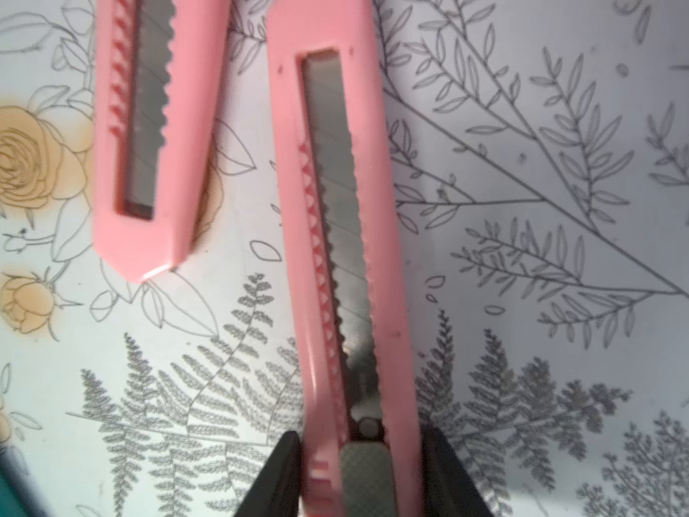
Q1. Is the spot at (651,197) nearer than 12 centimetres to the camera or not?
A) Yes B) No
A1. A

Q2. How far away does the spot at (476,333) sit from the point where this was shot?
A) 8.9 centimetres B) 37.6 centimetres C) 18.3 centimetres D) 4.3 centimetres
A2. A

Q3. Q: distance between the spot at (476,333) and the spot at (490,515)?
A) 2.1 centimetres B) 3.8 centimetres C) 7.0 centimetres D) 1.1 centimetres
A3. B

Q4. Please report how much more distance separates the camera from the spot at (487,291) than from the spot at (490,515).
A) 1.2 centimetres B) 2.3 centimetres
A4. B

